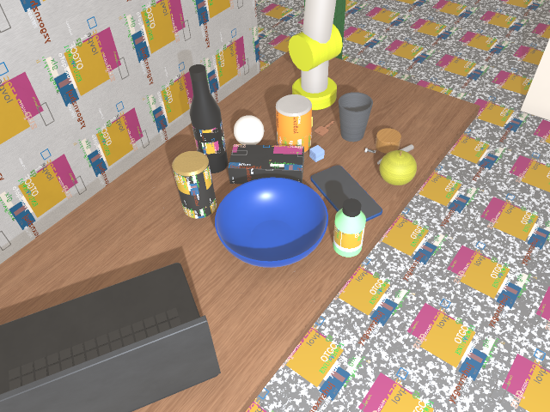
From where this photo was taken, how far away is the cylinder at pixel 388,140? [millimetres] Answer: 1017 millimetres or so.
How far is pixel 516,274 from where the picture was taken? [millimetres] Answer: Roughly 1543 millimetres.
Which is the more faraway one, the laptop at pixel 97,335 or the phone at pixel 343,189? Answer: I'd go with the phone.
Which is farther away in this picture, the block at pixel 316,154 or pixel 479,334? Answer: Pixel 479,334 is the farther one.
Which of these is closer to the viewer: pixel 310,154 or pixel 187,336? Answer: It's pixel 187,336.
